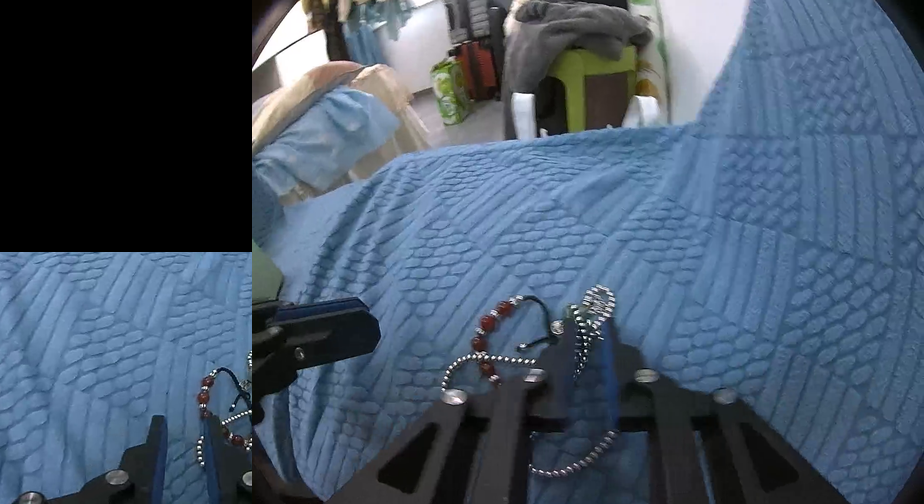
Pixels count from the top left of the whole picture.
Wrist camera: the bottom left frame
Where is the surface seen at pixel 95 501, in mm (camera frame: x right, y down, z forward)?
(-10, 34, 74)

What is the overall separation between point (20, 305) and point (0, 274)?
30mm

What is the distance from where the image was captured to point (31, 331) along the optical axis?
0.549 ft

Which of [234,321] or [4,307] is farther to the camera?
[234,321]

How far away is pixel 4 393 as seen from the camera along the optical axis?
149mm

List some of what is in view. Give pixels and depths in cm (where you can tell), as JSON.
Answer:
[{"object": "red bead bracelet", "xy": [204, 397]}, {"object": "blue quilted cover", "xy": [26, 323], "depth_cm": 16.8}]

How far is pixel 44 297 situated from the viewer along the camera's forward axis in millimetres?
179

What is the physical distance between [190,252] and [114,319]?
4.39 inches

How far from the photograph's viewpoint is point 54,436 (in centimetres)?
14.9

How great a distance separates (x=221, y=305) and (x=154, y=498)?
186mm

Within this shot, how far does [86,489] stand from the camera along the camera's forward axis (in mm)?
80

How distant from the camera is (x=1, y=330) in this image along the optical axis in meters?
0.16

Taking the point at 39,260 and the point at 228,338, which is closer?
the point at 39,260

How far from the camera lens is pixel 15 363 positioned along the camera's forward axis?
0.16m

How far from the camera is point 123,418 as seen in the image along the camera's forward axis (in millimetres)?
164

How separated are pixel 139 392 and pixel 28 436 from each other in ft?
0.23

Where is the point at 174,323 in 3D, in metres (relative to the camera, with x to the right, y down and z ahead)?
(0.035, -0.039, 0.201)

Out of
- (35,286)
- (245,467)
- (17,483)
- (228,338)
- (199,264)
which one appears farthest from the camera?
(199,264)
